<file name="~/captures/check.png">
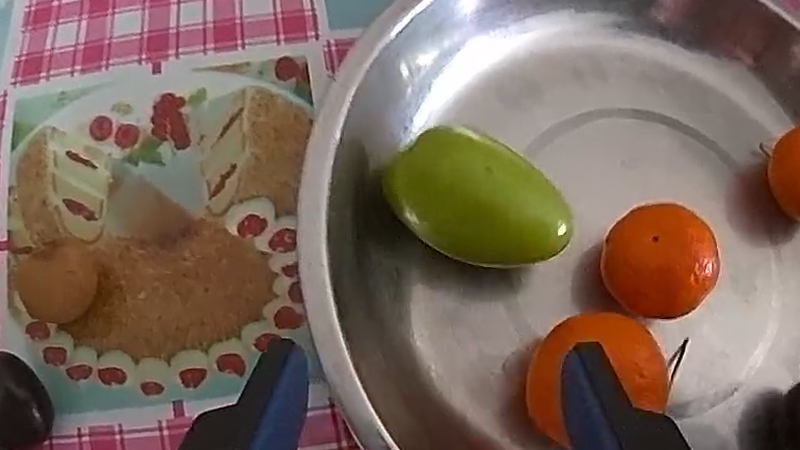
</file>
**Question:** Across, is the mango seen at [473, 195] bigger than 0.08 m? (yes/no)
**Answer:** No.

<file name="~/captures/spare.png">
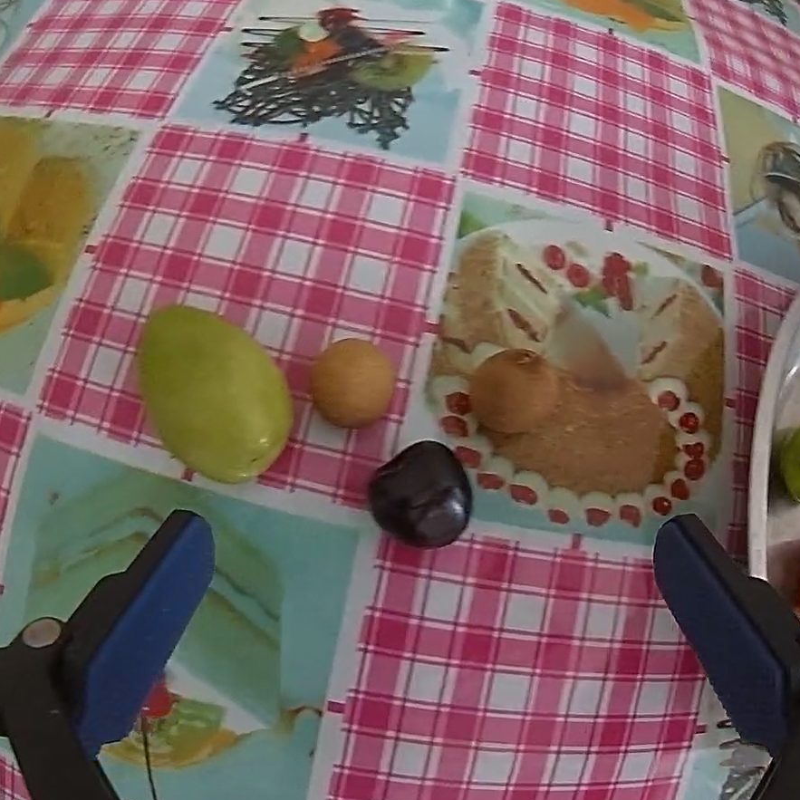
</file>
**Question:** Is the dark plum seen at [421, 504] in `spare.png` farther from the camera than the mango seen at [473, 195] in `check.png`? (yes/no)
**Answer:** No.

